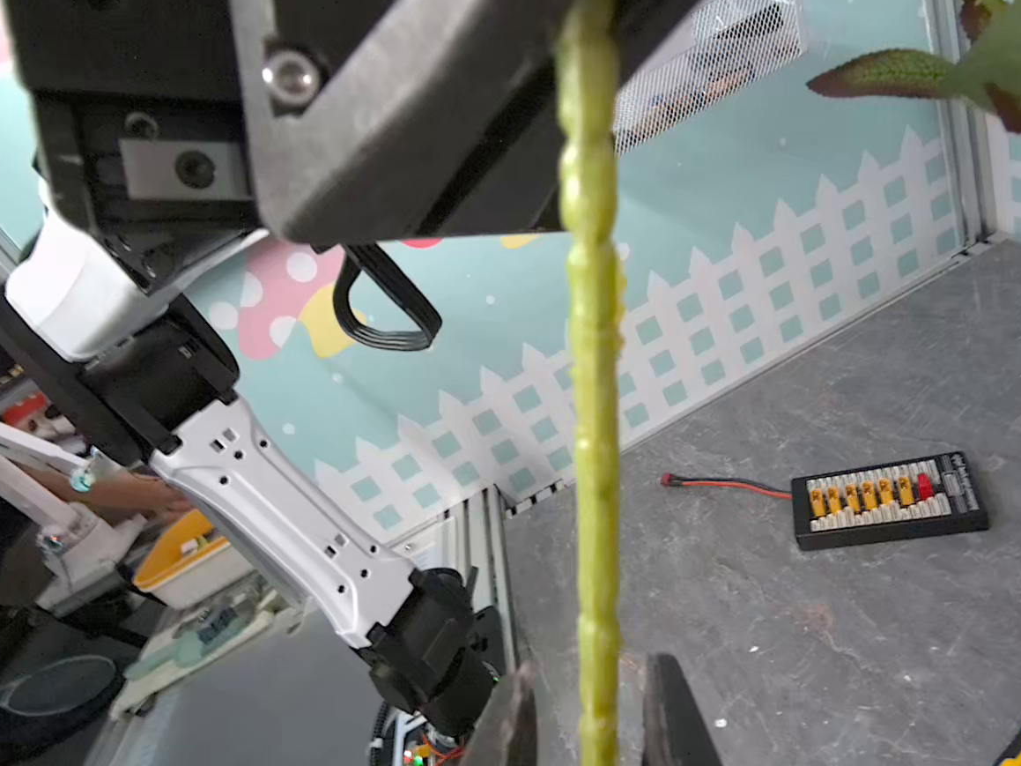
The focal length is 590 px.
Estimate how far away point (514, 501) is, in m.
0.84
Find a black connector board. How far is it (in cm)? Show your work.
Position in the image: (918, 496)
Edges: (884, 463), (893, 540)
Size in pixels = sqrt((893 - 884)^2 + (540 - 463)^2) = 78 px
Physical size: about 6.7 cm
Distance = focal length * physical size / size in pixels = 590 * 6.7 / 78 = 50.7 cm
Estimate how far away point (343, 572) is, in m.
0.44
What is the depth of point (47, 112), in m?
0.09
